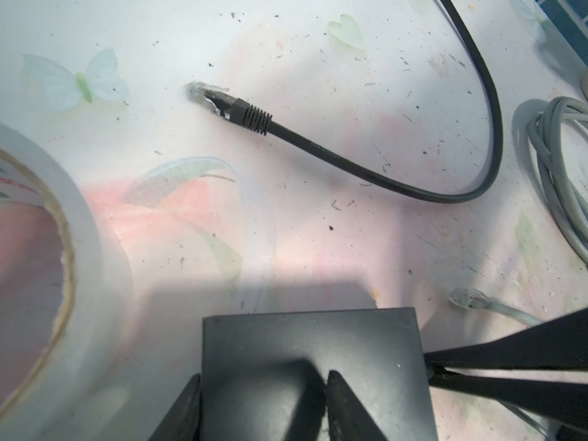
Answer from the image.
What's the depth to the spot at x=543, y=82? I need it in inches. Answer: 13.6 inches.
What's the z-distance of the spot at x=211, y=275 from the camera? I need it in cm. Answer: I'd estimate 11.5 centimeters.
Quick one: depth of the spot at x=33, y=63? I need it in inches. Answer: Its depth is about 4.4 inches.
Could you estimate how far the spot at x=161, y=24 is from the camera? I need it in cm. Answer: 15.0 centimeters or so.
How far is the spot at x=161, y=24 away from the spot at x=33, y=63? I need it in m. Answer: I'd say 0.071 meters.
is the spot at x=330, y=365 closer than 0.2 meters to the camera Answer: yes
